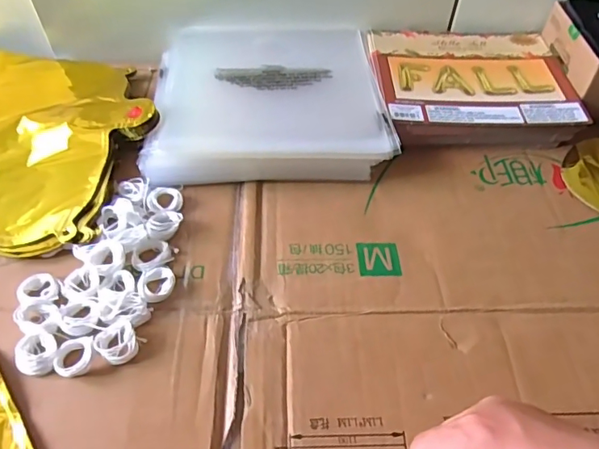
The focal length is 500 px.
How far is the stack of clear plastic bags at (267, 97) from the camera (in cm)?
50.5
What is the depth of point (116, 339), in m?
0.34
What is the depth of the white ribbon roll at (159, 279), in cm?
38.2
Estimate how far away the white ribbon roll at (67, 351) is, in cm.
34.1
